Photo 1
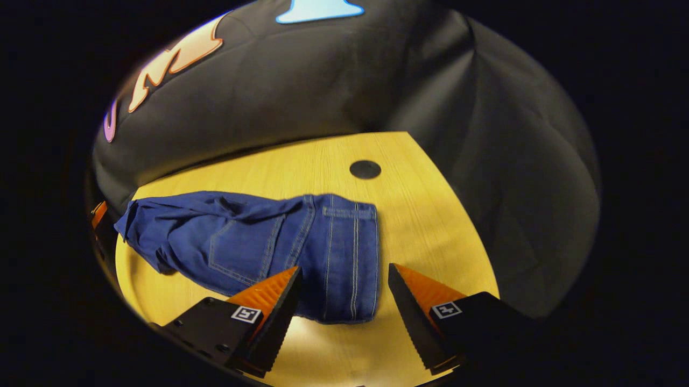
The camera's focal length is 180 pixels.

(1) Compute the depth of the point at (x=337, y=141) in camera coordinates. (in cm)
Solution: ~37.3 cm
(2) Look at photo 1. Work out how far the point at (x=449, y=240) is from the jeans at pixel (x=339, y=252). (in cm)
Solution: ~15.5 cm
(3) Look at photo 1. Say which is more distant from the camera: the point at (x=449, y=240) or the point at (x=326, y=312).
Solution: the point at (x=449, y=240)
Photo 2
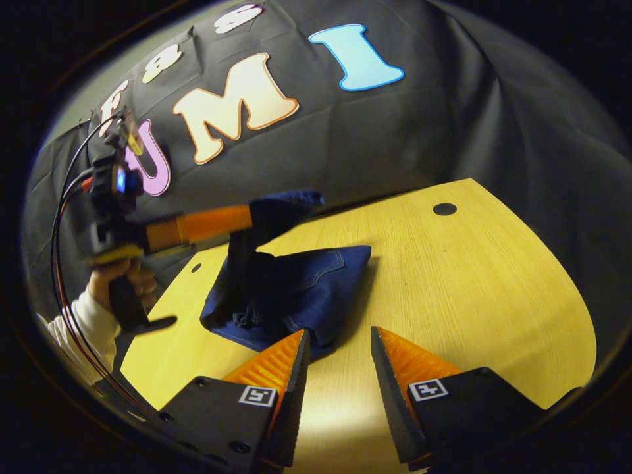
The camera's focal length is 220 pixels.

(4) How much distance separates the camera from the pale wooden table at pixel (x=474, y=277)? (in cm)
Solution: ~24.9 cm
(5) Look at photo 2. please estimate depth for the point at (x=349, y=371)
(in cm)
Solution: ~21.9 cm
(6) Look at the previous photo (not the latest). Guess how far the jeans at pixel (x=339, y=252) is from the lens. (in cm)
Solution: ~19.1 cm
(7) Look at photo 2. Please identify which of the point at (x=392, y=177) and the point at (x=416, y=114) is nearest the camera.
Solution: the point at (x=416, y=114)
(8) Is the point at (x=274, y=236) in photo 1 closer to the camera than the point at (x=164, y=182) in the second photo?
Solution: yes
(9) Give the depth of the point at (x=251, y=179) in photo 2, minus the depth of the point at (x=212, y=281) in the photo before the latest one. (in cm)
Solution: 44.7 cm
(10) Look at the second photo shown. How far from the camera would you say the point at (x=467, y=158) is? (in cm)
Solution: ~45.7 cm
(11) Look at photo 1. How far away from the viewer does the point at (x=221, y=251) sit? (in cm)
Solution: ~18.7 cm
